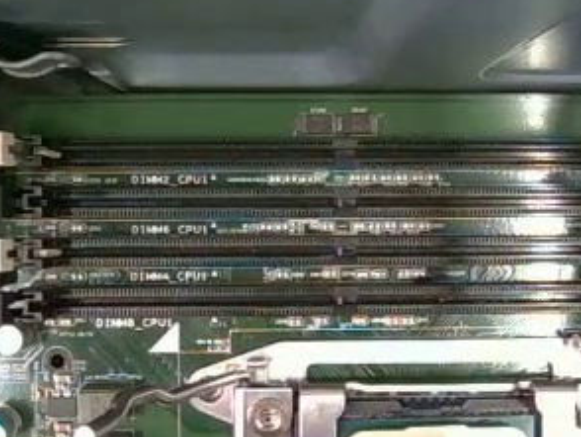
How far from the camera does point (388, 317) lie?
0.548 feet

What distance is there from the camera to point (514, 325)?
0.552ft

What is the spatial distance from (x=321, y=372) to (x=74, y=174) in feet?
0.22

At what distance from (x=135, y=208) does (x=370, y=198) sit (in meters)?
0.05

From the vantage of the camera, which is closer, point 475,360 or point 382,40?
point 382,40

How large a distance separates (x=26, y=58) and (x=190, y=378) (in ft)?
0.24

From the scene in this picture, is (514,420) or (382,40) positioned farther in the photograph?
(514,420)

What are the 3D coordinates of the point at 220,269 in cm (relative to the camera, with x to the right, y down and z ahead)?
(-1.5, 1.1, 16.6)

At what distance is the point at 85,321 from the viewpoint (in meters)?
0.17

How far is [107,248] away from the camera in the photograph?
0.16 m

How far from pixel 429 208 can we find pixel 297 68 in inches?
1.60

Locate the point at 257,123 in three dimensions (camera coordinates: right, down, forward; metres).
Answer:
(-0.007, -0.020, 0.166)

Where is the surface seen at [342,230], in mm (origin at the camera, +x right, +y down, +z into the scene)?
(11, 3, 166)

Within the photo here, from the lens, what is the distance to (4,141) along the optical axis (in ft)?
0.48

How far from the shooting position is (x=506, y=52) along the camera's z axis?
14.3 cm

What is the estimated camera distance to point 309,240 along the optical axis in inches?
6.54

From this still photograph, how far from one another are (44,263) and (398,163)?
77 millimetres

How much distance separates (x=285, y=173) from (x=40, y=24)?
0.06 m

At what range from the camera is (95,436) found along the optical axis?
6.25 inches

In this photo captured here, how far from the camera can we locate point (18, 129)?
164 mm

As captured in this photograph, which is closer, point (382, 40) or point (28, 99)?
point (382, 40)
